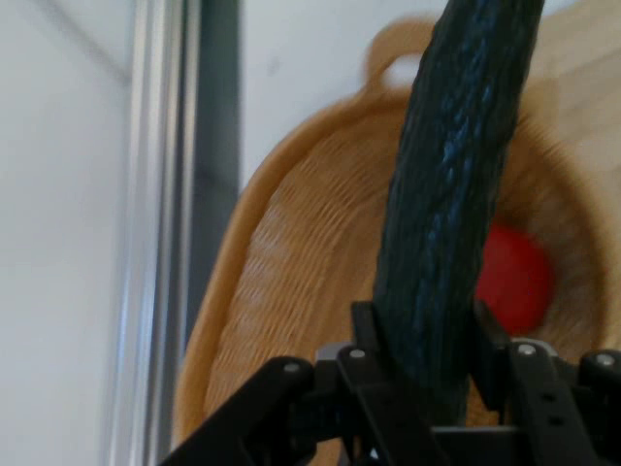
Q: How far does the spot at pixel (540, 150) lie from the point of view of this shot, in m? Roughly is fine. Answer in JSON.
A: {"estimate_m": 0.35}
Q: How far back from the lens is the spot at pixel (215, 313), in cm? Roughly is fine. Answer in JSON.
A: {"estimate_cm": 44}
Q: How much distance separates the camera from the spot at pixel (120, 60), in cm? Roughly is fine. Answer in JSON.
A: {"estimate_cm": 69}
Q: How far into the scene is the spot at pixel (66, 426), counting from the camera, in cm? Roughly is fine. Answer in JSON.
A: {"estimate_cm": 61}
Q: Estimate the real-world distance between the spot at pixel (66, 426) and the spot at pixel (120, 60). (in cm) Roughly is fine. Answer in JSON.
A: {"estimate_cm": 41}
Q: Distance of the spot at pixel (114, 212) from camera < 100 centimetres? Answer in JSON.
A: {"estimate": true}
